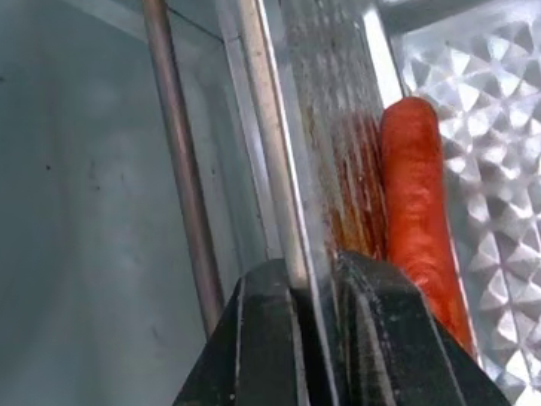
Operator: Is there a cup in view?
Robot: No, there isn't.
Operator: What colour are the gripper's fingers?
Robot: The gripper's fingers are black.
Operator: Compare the depth of point x=358, y=278 and point x=436, y=26. Which is farther?
Robot: point x=436, y=26
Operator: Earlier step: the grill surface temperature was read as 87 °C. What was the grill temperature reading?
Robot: 87 °C.
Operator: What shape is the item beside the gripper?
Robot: It is long and cylindrical with a rounded end.
Operator: By how much does the camera's distance to point x=474, y=255 exceed its distance to point x=399, y=301?
Robot: 0.161m
Operator: what depth is the spot @ x=516, y=150 at
Robot: 0.237m
